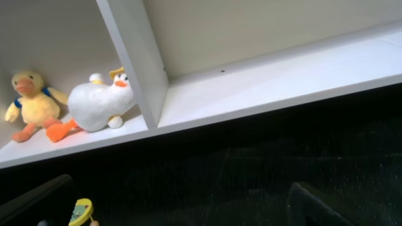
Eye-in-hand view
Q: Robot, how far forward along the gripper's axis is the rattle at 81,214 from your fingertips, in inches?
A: About 5.4 in.
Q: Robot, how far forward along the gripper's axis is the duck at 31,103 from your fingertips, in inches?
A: About 11.9 in.
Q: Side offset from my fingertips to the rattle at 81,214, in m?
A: 0.147 m left, roughly.
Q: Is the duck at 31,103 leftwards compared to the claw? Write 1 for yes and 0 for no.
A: 1
